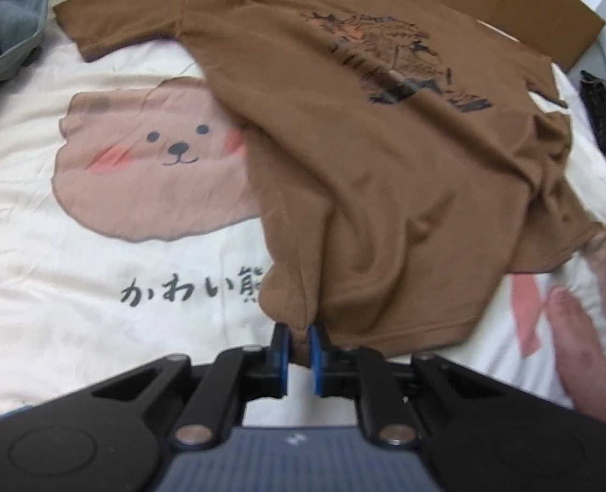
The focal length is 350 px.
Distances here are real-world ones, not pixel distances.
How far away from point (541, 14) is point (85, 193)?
32.66 inches

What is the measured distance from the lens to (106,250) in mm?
191

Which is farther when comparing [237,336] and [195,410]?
[237,336]

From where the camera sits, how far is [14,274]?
16.4 cm

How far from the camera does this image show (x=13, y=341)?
0.15 m

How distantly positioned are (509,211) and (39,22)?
50.2 cm

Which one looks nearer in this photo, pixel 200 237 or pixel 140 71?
pixel 200 237

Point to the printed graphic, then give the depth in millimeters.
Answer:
[398, 61], 345 millimeters

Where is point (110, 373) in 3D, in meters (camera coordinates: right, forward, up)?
(-0.106, 0.161, -0.072)

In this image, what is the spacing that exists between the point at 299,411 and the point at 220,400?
0.410ft

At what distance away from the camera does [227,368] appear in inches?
3.27

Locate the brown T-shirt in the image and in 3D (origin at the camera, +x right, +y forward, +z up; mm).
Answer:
[370,164], at (51, 254, 61)

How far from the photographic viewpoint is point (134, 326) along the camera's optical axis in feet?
0.58

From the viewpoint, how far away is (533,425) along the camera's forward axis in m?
0.05

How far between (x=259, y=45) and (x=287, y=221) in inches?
7.99

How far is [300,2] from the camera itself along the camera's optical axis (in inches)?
14.36

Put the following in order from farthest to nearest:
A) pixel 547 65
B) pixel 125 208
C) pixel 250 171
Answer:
1. pixel 547 65
2. pixel 250 171
3. pixel 125 208

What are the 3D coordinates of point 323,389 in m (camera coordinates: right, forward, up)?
(0.006, 0.092, -0.041)

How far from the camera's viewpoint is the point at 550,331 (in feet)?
0.77
